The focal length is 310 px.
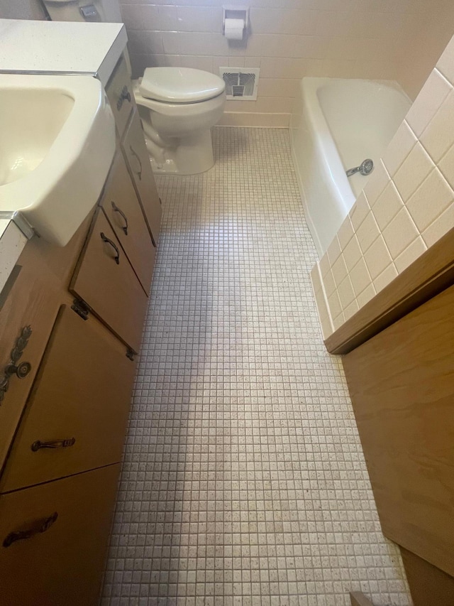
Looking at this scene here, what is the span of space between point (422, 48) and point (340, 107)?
0.48 m

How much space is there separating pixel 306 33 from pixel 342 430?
78.7 inches

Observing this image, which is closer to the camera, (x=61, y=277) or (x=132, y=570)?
(x=61, y=277)

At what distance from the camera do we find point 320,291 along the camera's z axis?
1.36 meters

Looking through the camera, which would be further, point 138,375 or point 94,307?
point 138,375

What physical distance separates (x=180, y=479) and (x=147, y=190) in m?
1.11

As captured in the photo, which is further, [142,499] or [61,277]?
[142,499]

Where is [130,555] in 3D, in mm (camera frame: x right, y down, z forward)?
(-292, 759, 935)

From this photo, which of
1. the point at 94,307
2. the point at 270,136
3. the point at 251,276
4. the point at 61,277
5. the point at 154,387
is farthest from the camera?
the point at 270,136

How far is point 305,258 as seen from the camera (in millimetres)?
1546

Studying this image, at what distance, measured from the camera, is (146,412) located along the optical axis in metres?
1.15

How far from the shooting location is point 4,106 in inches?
30.1

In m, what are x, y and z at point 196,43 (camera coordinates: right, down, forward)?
(-0.17, -1.44, 1.73)

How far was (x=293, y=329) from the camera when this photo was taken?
4.41ft

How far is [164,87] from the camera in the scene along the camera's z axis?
148 centimetres

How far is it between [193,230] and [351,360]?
99cm

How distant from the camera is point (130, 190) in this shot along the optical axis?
107cm

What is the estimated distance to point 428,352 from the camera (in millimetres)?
758

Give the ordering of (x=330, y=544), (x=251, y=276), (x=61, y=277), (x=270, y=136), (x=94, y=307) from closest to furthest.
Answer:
(x=61, y=277) < (x=94, y=307) < (x=330, y=544) < (x=251, y=276) < (x=270, y=136)

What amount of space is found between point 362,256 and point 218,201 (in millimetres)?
986

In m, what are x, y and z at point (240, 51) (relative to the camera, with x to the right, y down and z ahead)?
(0.08, -1.43, 1.76)

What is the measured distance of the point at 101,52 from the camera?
867 millimetres

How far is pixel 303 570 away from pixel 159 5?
8.10 ft
